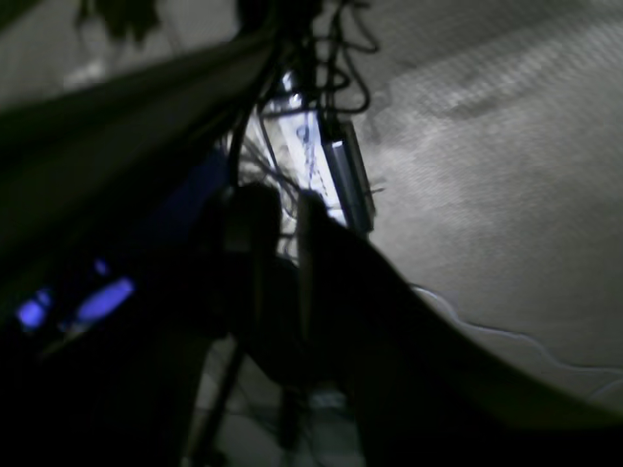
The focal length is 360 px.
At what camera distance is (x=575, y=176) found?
1.951 ft

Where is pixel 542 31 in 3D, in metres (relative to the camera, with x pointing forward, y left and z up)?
(0.512, -0.308, 0.272)

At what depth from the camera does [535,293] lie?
0.697 meters

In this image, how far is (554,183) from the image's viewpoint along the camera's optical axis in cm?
60.5

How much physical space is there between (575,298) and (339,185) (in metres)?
0.468

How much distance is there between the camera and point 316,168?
0.636 meters

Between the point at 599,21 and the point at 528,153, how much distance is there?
181mm

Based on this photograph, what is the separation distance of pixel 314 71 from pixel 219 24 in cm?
16.5

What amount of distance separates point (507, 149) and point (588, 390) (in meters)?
0.533

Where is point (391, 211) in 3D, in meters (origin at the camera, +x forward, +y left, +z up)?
(0.670, -0.143, 0.040)

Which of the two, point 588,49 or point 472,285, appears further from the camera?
point 472,285

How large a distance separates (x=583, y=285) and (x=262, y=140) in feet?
2.030

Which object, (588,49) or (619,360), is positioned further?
(619,360)

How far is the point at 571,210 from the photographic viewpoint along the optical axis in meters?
0.620

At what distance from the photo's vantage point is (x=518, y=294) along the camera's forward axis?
0.704 metres

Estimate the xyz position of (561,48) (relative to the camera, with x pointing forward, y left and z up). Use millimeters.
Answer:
(518, -336, 251)

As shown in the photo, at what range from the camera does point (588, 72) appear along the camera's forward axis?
0.528 m

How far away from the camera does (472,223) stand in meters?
0.658

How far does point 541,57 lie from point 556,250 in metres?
0.318

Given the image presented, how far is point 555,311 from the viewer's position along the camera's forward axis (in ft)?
2.313
